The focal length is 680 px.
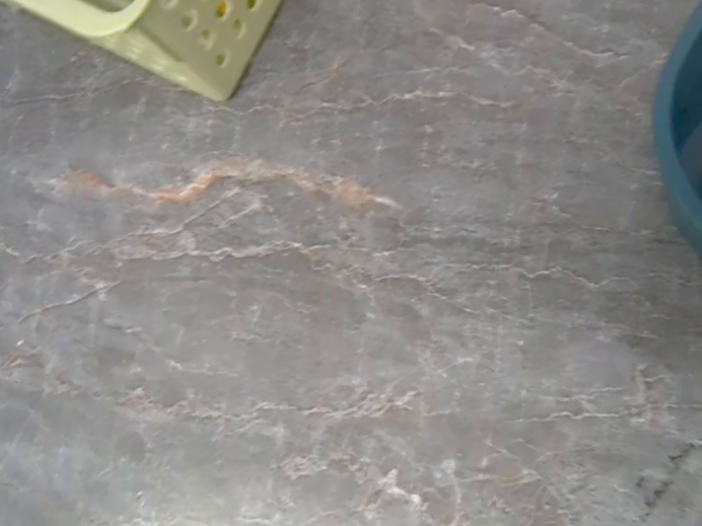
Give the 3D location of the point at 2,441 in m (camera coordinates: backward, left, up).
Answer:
(-0.352, 0.160, -0.080)

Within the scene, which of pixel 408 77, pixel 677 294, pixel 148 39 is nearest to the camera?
pixel 677 294

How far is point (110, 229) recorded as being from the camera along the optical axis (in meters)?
0.360

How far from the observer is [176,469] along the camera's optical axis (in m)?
0.320

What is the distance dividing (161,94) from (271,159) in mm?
71

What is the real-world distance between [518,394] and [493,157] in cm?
10.0

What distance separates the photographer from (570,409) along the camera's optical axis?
0.270 metres

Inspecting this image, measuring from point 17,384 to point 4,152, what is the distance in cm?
11.5

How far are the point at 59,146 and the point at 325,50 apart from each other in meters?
0.146

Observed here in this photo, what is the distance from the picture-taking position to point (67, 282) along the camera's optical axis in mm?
361

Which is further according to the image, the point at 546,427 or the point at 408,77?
the point at 408,77

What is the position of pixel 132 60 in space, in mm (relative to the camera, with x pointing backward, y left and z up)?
(-355, 101, 91)

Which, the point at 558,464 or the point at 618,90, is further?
the point at 618,90

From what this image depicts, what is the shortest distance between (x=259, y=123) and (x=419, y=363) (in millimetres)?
137

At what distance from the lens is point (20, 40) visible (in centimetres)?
40.5

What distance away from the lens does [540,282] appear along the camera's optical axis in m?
0.286

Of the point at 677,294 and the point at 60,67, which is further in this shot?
the point at 60,67

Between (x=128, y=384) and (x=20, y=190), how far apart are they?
117 millimetres

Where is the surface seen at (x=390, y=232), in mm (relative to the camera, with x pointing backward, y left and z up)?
(-313, -21, 13)

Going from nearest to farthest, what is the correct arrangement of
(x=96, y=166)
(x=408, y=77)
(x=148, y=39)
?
(x=148, y=39) → (x=408, y=77) → (x=96, y=166)

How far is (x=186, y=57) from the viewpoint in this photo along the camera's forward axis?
31.3 cm

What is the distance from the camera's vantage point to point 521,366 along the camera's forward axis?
281 mm

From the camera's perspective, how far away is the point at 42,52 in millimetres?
398
